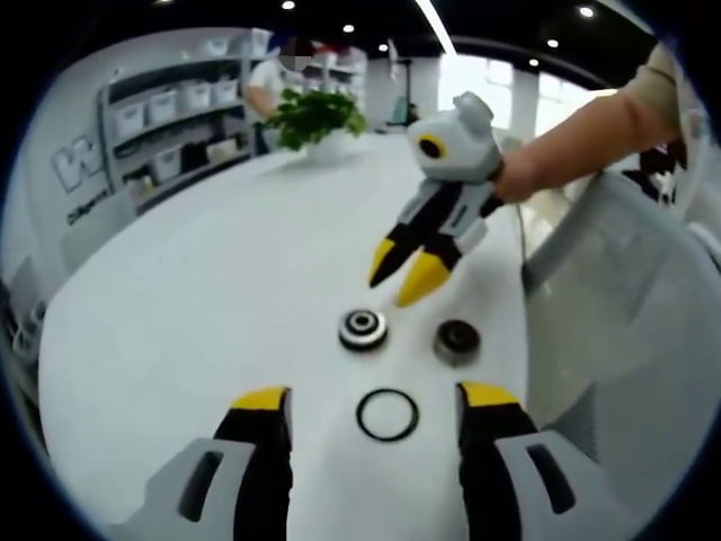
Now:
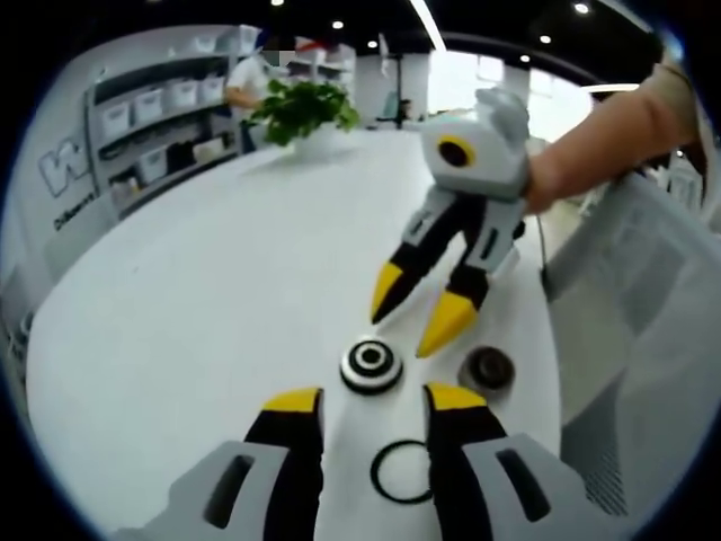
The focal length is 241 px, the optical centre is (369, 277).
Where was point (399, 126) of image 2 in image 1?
[406, 130]
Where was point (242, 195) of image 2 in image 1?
[258, 195]
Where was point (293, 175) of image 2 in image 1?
[305, 178]
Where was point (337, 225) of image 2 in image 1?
[343, 223]
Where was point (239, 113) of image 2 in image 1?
[253, 115]
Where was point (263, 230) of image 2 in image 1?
[278, 226]
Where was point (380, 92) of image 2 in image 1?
[389, 97]
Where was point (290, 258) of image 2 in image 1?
[301, 250]
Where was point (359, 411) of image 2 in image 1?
[351, 365]
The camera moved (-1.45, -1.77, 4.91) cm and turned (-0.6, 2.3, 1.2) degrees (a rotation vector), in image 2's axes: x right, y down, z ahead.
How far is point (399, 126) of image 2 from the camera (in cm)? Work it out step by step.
In image 1: (406, 130)
Lens distortion: too large to triangulate
Depth ≈ 173.4 cm
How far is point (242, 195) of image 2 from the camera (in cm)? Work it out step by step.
In image 1: (258, 195)
Lens distortion: too large to triangulate
Depth ≈ 49.1 cm
